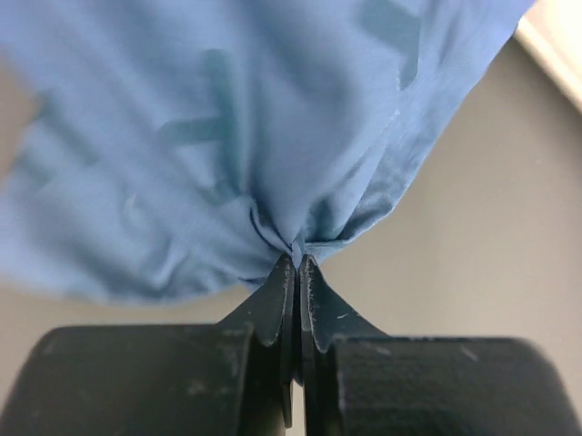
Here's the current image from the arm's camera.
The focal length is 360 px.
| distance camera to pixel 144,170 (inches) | 6.3 |
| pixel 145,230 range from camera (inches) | 6.5 |
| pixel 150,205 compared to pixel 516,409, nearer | pixel 516,409 |
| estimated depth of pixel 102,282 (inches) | 6.5 |
